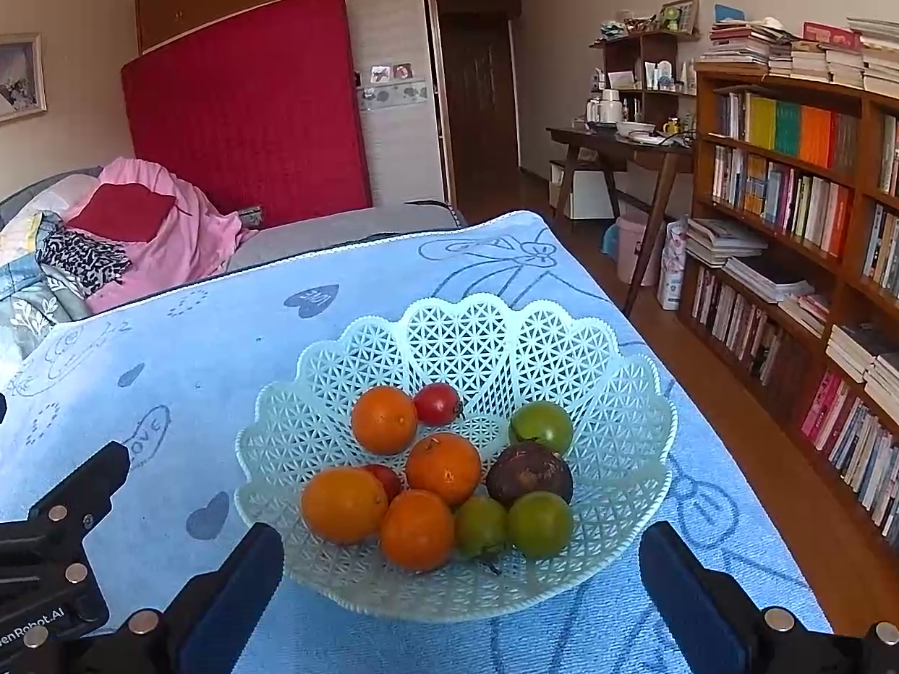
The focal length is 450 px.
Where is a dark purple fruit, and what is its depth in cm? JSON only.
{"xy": [528, 474], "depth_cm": 20.8}
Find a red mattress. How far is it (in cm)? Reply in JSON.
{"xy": [246, 103], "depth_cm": 231.4}
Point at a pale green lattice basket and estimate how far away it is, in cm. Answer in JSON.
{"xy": [463, 342], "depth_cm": 29.7}
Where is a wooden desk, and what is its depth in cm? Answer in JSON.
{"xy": [622, 147], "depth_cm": 152.5}
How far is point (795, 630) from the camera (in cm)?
5.7
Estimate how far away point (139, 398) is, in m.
0.35
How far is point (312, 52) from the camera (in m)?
2.17
